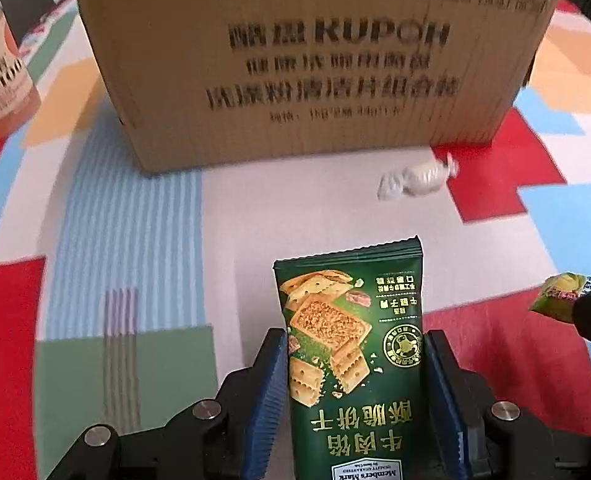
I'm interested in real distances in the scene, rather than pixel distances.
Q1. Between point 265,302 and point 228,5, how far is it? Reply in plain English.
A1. roughly 136 millimeters

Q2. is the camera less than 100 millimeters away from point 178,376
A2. No.

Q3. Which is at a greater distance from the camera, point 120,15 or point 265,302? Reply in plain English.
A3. It's point 265,302.

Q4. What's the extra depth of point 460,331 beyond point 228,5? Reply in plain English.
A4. 31 millimeters farther.

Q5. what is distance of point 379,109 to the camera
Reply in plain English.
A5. It's 198 millimeters away.

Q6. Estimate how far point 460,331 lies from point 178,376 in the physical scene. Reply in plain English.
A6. My estimate is 137 millimeters.

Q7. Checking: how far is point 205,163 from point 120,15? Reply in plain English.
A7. It's about 107 millimeters.

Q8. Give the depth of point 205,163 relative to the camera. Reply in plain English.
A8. Roughly 223 millimeters.

